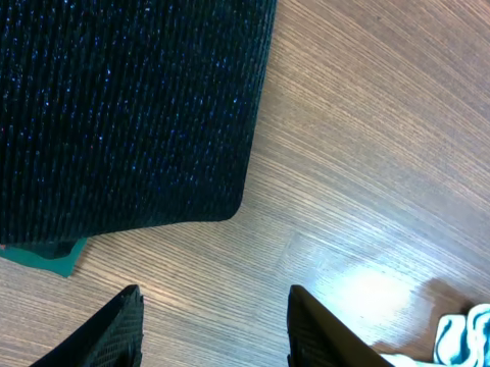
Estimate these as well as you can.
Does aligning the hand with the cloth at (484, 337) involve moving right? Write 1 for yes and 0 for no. 1
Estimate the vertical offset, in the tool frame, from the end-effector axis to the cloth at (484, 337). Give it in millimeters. Move the gripper 221 millimeters down.
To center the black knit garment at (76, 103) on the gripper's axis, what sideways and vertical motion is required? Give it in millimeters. Go 43 millimeters left and 50 millimeters up.
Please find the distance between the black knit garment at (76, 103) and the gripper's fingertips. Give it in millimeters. About 73 millimeters.
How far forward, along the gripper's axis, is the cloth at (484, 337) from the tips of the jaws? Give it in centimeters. Roughly 16.5 centimeters ahead of the tips.
